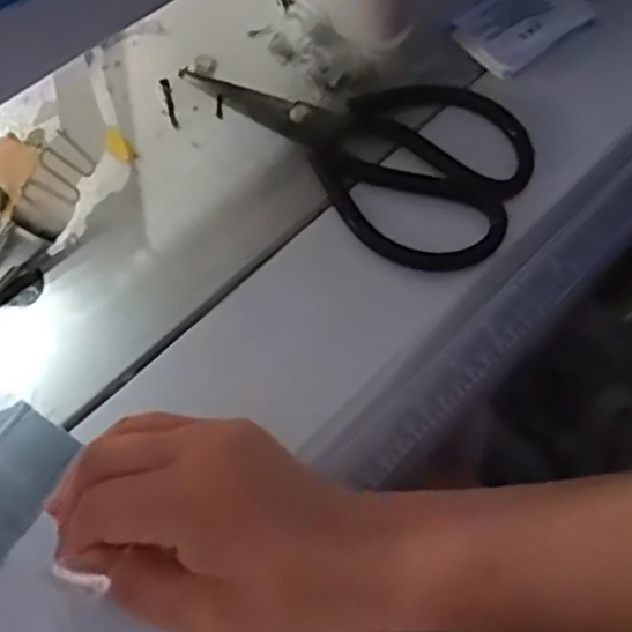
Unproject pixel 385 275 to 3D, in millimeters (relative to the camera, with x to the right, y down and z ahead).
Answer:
(33, -20, 389)

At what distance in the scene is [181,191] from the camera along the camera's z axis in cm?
41.4

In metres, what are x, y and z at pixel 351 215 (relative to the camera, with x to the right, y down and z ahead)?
(0.018, -0.050, 0.402)

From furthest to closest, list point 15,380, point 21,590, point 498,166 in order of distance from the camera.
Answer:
point 498,166, point 15,380, point 21,590

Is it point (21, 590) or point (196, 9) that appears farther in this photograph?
point (196, 9)

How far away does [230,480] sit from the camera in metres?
0.300

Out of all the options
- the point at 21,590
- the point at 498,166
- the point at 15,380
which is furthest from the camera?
the point at 498,166

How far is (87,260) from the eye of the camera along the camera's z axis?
40.2 cm

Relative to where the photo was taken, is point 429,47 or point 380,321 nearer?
point 380,321

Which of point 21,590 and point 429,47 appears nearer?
point 21,590

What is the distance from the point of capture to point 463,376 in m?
0.386

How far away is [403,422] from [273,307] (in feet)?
0.269

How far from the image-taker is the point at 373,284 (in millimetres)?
388

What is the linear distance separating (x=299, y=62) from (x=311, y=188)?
0.270 feet

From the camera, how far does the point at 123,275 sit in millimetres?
398

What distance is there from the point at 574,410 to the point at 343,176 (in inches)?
15.30

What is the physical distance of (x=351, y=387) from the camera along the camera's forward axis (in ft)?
1.249

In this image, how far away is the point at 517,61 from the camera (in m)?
0.432

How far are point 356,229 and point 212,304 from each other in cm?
8.0

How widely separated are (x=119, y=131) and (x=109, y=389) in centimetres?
13.9

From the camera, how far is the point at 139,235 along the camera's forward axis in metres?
0.405

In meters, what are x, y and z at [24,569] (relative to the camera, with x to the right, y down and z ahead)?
(-0.118, 0.103, 0.341)

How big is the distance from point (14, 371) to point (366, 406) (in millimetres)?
162
